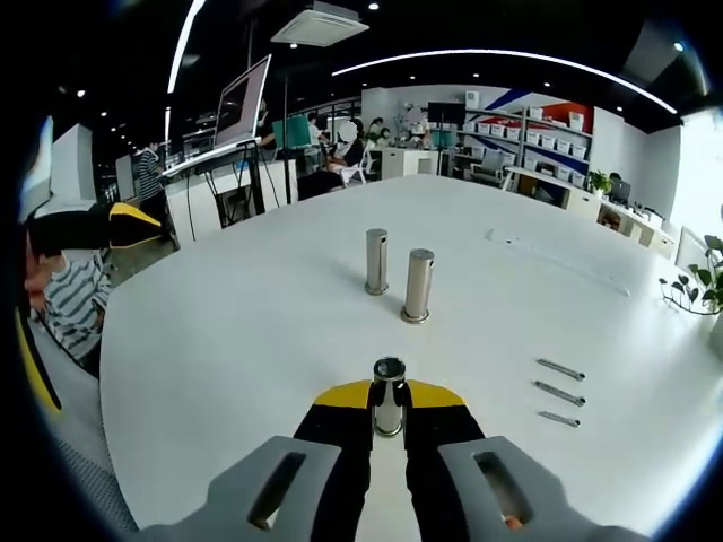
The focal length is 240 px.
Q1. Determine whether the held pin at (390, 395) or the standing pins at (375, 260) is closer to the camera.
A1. held pin

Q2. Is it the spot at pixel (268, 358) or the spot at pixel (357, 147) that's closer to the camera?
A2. spot at pixel (268, 358)

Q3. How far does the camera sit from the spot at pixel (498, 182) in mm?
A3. 3733

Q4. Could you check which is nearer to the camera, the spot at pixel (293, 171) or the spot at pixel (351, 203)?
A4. spot at pixel (351, 203)

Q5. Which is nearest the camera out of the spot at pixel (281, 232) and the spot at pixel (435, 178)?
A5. spot at pixel (281, 232)

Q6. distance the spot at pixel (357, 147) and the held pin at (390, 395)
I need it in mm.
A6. 2571

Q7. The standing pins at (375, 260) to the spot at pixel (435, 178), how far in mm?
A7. 816

